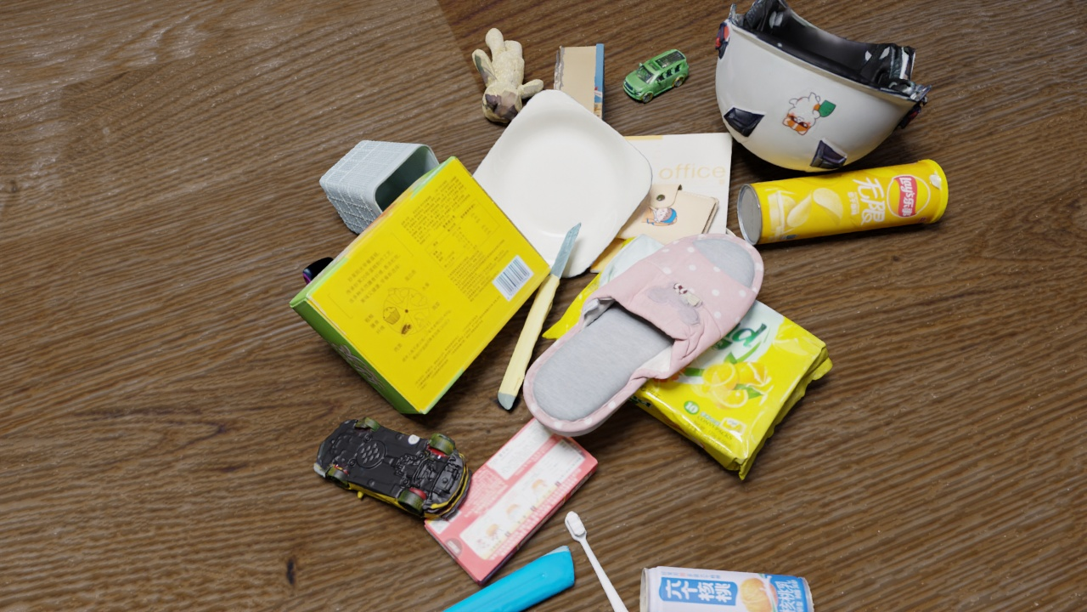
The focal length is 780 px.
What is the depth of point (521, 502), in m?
0.702
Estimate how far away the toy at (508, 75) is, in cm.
99.6
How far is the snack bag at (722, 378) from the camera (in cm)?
76.7
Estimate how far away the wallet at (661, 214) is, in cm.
86.1
